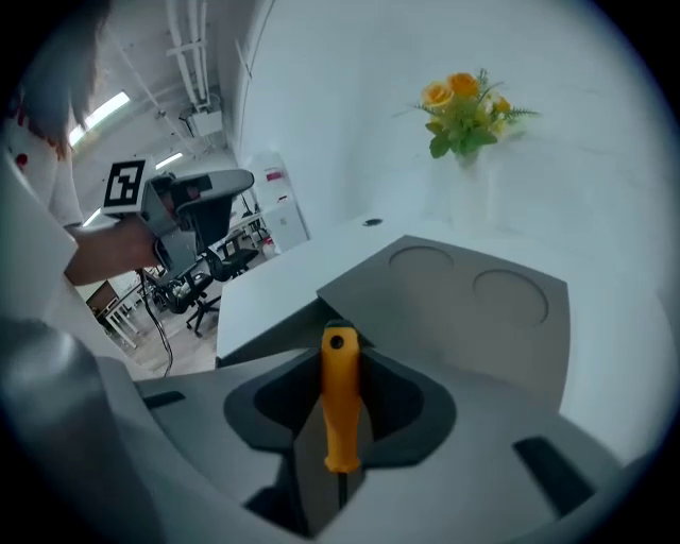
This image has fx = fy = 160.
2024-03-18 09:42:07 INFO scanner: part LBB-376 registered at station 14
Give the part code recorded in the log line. LBB-376
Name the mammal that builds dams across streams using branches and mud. The beaver
From where this photo was taken, how far away is the point at [259, 184]? 103.6 cm
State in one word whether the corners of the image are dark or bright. Dark
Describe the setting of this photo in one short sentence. It is an indoor workspace with white walls, desks and office chairs.
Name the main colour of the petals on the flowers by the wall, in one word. Orange
